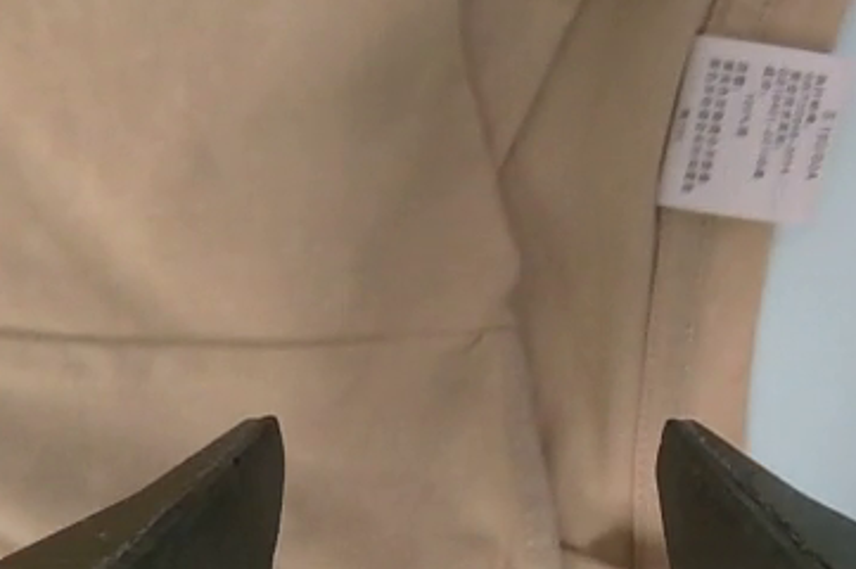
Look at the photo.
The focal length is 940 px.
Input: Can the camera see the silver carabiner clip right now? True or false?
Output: false
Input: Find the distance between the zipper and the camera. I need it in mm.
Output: not in the image
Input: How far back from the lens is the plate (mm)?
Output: can't see any plate
Input: Hey, how wide's the white label (mm)?
Output: approx. 31 mm
